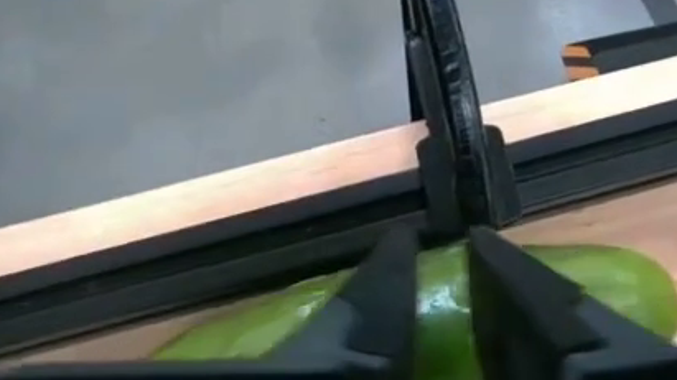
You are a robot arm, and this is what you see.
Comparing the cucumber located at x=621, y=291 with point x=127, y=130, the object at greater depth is point x=127, y=130.
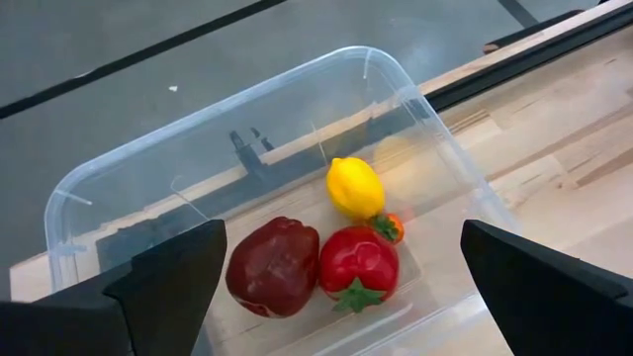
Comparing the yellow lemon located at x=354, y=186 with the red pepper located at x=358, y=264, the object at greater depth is the yellow lemon.
